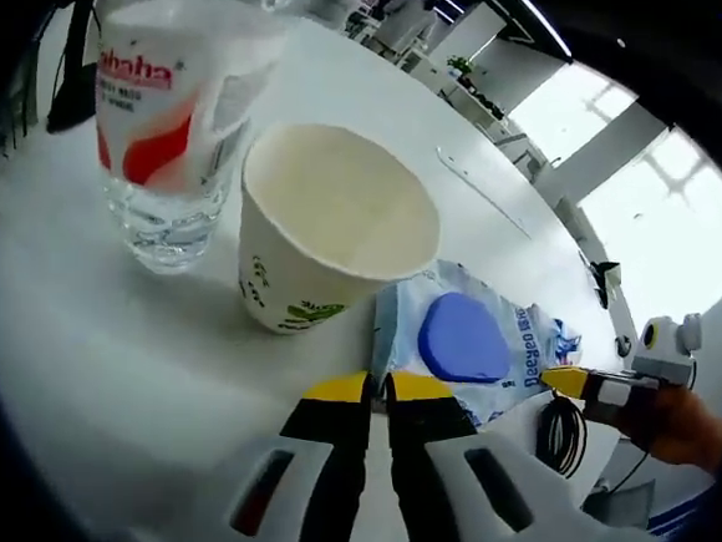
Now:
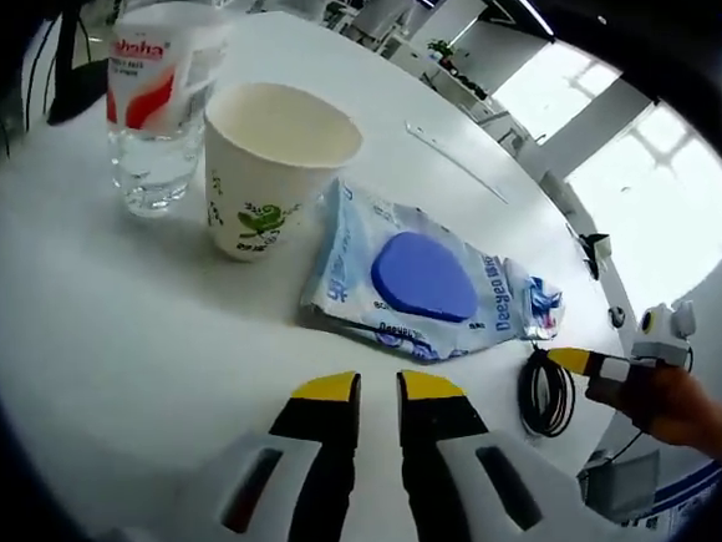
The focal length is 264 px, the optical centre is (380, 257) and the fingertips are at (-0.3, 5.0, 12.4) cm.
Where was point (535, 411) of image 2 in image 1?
[549, 454]
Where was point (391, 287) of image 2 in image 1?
[437, 356]
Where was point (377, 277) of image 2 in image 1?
[425, 347]
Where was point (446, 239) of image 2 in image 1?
[484, 295]
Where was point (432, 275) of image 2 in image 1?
[472, 338]
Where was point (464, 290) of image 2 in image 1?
[499, 349]
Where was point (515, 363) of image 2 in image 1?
[537, 412]
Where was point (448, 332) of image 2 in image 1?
[486, 395]
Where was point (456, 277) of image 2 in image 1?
[492, 335]
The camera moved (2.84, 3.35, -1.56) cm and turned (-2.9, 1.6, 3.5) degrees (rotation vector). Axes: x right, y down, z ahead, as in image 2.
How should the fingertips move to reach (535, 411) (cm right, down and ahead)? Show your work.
In image 1: (549, 454)
Lens distortion: too large to triangulate
Estimated depth: about 20.2 cm
Right of the camera: about 16.0 cm
Down from the camera: about 15.8 cm
From the fingertips = (right, down, depth) - fingertips = (16.0, 15.8, 20.2) - (-0.3, 5.0, 12.4) = (16.3, 10.8, 7.8) cm
Between the fingers? no
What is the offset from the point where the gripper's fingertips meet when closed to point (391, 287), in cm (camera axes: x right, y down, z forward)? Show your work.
In image 1: (437, 356)
Lens distortion: too large to triangulate
Estimated depth: about 17.9 cm
Right of the camera = (x - centre x) * depth / focal length = (391 - 380) * 17.9 / 264 = 0.7 cm
Down from the camera = (y - centre y) * depth / focal length = (287 - 257) * 17.9 / 264 = 2.0 cm
From the fingertips = (right, down, depth) - fingertips = (0.7, 2.0, 17.9) - (-0.3, 5.0, 12.4) = (1.0, -3.0, 5.5) cm
Between the fingers? no
